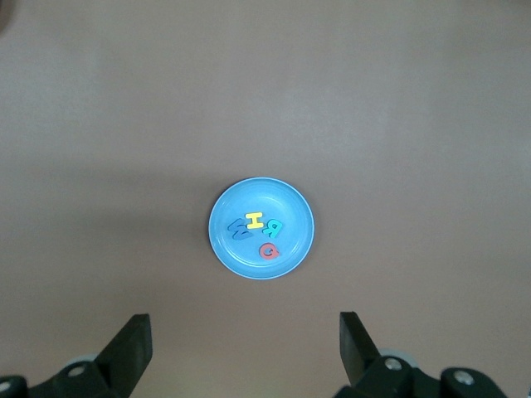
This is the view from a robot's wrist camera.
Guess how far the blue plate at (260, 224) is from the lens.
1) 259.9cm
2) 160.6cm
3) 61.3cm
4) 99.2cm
3
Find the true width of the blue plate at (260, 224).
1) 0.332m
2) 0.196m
2
